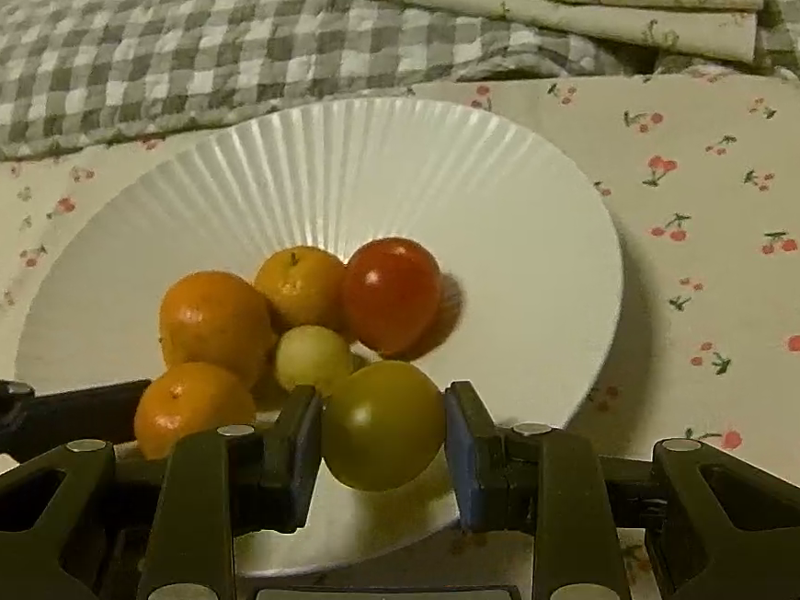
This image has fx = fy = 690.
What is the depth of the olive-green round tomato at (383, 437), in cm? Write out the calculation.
Actual size ≈ 2.6 cm
Endpoints: (383, 362), (383, 490)
Apparent size = 490 − 362 = 128 px
Depth = focal length × actual size / apparent size = 690 × 2.6 / 128 = 14.0 cm
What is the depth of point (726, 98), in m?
0.285
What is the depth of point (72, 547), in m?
0.064
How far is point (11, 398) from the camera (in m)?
0.165
